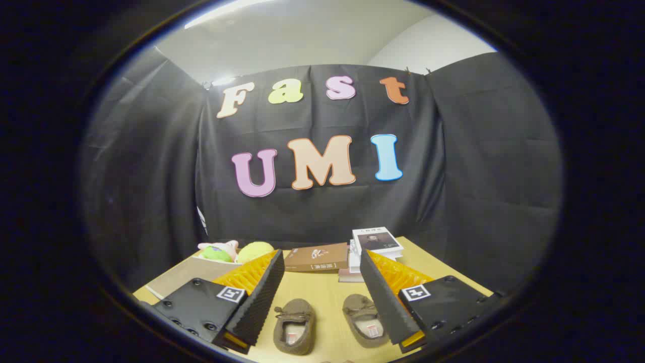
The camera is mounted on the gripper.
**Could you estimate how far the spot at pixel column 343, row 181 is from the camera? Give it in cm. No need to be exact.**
I'd say 94 cm.

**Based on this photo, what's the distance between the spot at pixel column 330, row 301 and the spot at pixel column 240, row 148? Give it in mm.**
1067 mm

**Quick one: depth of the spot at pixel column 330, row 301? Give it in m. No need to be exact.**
Roughly 0.39 m.

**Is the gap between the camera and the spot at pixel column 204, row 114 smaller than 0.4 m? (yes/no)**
no

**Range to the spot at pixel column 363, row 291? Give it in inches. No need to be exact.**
I'd estimate 17 in.

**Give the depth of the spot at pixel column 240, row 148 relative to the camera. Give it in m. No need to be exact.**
About 0.95 m from the camera.

